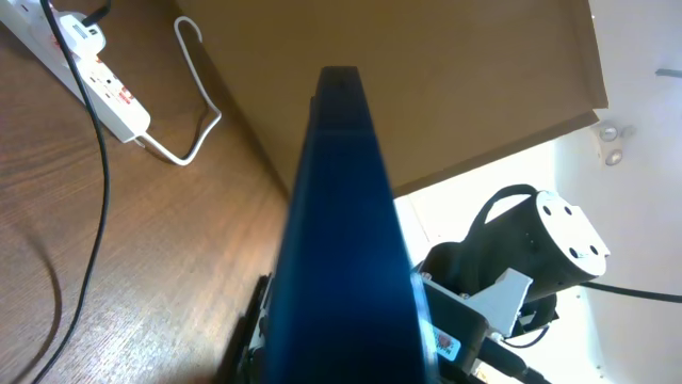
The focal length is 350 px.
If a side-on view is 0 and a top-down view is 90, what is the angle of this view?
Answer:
12°
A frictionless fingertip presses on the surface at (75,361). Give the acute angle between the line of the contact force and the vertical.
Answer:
0°
